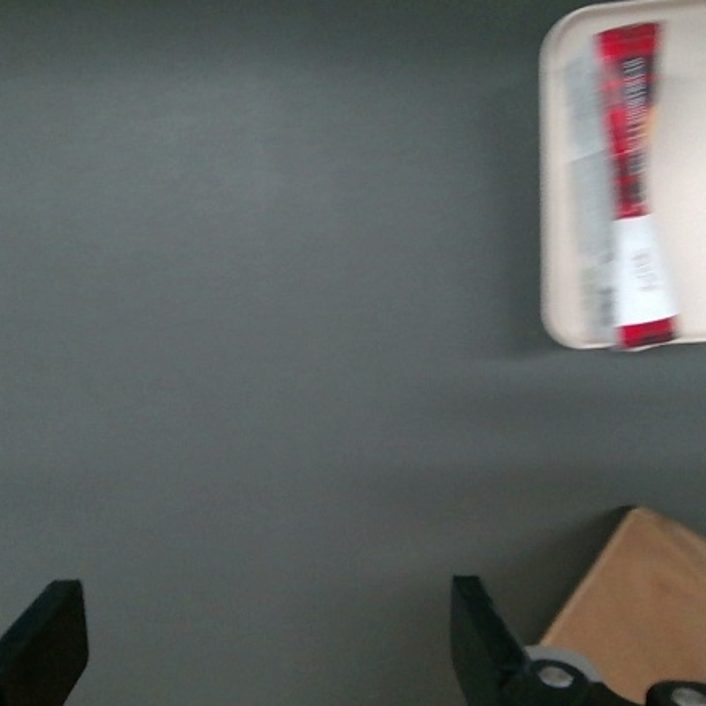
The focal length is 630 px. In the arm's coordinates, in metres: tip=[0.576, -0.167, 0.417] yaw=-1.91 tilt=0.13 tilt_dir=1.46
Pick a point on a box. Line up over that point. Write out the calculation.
Box: pixel (635, 182)
Spot straight below the gripper: (349, 354)
Offset right in the picture ≈ 0.193 m
Offset up in the picture ≈ 0.132 m
Picture right, in the arm's axes = (cos(yaw), sin(yaw)) = (cos(-1.91), sin(-1.91)) = (-0.333, -0.943)
Picture up, in the arm's axes = (-sin(yaw), cos(yaw)) = (0.943, -0.333)
Move = offset right · picture right + offset up · picture up = 0.193 · (-0.333, -0.943) + 0.132 · (0.943, -0.333) = (0.060, -0.226) m
New position = tip + move = (0.576, -0.167) + (0.060, -0.226) = (0.636, -0.393) m
Length of the move = √(0.060² + (-0.226)²) = 0.234 m
Lined up already (within 0.02 m)? 0.234 ≥ 0.02, so no
